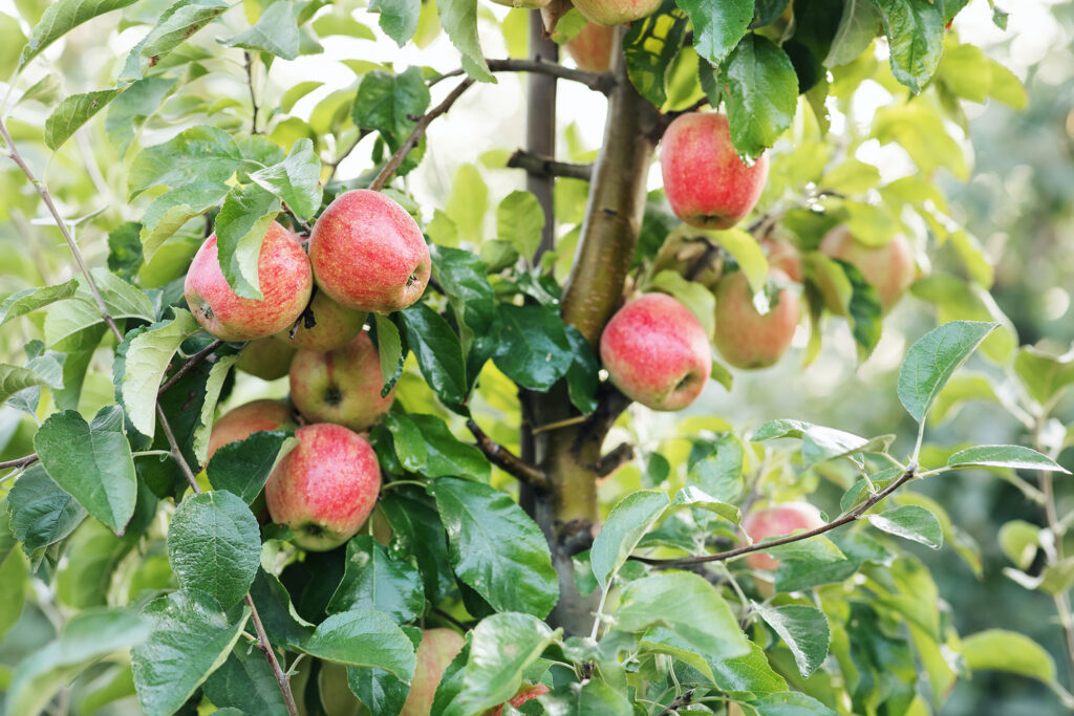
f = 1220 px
Question: What's the ripe apple at pixel (324, 486)'s width in cm?
Answer: Approx. 7.8 centimeters.

Question: What's the camera's distance to the ripe apple at pixel (324, 486) in cm?
Answer: Approx. 73.7 centimeters.

Question: For a two-finger grasp, how wide is the green leaf at pixel (496, 546) in cm?
Answer: Approx. 5.5 centimeters.

Question: How long is it, the green leaf at pixel (496, 546) in cm?
Answer: Approx. 10.2 centimeters.

Question: How long is the apple cluster at pixel (317, 353) in actual size in cm?
Answer: Approx. 21.4 centimeters.

